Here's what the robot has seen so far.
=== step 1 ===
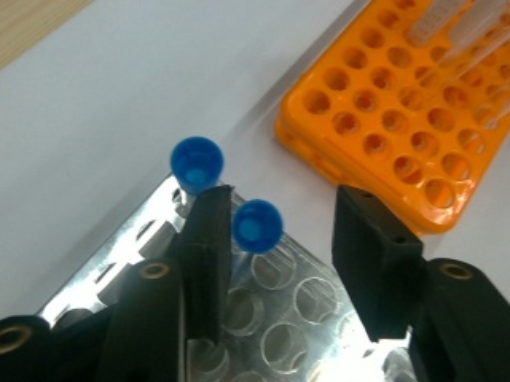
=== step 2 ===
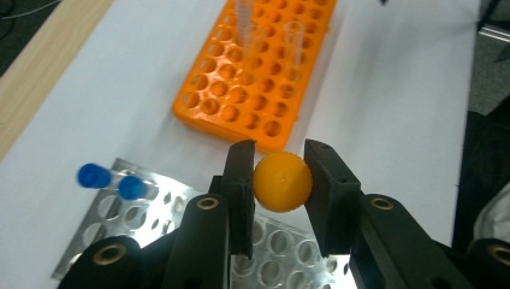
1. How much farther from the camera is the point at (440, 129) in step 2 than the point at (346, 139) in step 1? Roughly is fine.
11 centimetres
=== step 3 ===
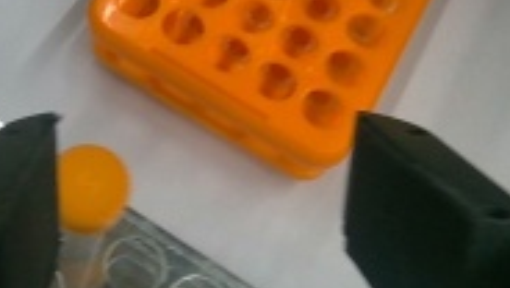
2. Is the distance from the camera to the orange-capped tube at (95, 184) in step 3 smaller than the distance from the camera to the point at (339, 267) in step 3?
yes
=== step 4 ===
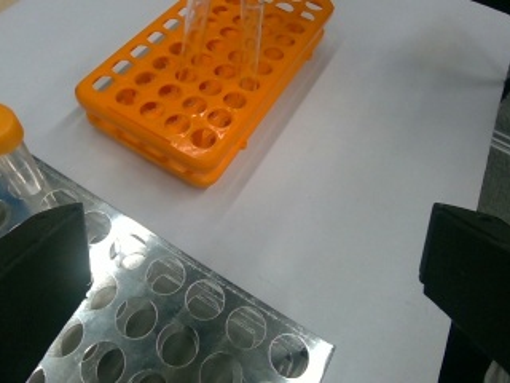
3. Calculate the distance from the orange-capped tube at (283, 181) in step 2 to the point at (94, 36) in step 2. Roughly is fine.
39 centimetres
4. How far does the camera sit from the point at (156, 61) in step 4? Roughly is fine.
28 centimetres
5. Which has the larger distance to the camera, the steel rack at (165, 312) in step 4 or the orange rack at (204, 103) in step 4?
the orange rack
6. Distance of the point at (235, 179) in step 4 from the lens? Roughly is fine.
29 centimetres
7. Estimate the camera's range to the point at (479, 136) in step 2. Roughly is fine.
41 centimetres
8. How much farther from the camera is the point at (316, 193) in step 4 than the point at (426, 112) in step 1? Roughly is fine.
8 centimetres
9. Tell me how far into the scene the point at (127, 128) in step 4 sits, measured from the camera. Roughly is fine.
24 centimetres
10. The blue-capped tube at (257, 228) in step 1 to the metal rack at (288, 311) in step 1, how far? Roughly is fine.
7 centimetres
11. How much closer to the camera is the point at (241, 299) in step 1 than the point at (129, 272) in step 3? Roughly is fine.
4 centimetres
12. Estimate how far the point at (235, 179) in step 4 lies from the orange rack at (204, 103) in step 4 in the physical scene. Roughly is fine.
7 centimetres
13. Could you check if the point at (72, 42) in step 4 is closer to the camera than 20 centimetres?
no
